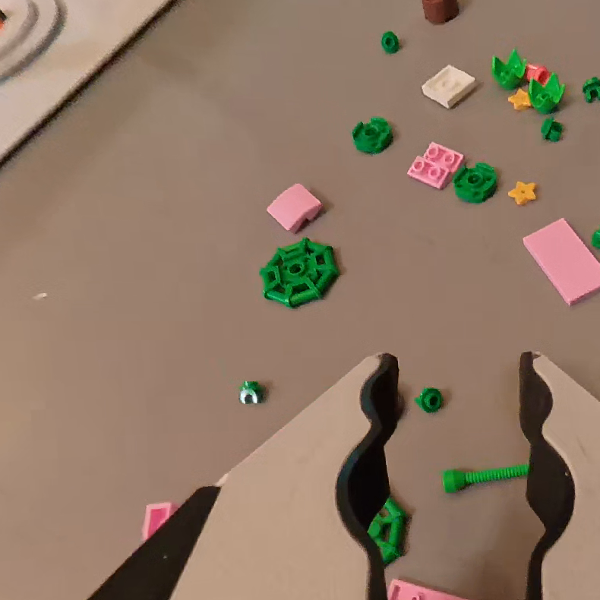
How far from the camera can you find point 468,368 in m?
0.188

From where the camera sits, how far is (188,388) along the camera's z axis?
9.05 inches

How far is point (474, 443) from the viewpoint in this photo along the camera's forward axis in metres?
0.172

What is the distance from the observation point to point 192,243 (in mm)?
276

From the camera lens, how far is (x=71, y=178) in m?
0.333

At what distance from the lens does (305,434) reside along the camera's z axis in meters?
0.108
